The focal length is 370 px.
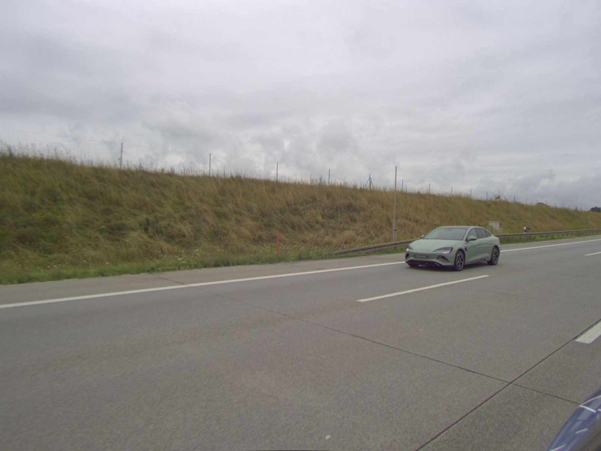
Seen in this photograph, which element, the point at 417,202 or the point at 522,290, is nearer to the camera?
the point at 522,290

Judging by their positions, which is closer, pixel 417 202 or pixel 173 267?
pixel 173 267

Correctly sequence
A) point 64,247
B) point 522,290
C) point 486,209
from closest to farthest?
point 522,290
point 64,247
point 486,209

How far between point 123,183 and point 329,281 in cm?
1288

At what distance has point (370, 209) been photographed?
27.9 metres

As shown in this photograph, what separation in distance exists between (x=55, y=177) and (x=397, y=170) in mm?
19472

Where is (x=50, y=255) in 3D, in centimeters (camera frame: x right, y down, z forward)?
(-891, 101, 1309)

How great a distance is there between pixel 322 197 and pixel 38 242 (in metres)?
17.0

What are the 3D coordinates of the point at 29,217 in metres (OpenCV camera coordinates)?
(-10.15, -0.30, 13.74)

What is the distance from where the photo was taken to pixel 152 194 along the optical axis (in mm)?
18324

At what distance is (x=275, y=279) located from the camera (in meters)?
10.0

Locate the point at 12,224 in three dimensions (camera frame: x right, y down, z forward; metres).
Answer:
(-10.45, -0.04, 13.31)

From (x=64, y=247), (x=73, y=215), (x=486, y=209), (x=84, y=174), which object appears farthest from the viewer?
(x=486, y=209)

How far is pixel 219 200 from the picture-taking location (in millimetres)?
20447

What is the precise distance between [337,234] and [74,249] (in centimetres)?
1420

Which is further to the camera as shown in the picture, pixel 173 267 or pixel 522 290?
pixel 173 267

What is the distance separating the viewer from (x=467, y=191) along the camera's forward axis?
4526 centimetres

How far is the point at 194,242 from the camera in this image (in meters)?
16.8

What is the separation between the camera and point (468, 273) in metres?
11.4

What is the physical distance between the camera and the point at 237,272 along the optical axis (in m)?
11.5

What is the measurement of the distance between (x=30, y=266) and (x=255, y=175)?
1516 centimetres

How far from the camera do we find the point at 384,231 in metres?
26.3

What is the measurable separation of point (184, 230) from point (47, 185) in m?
5.84
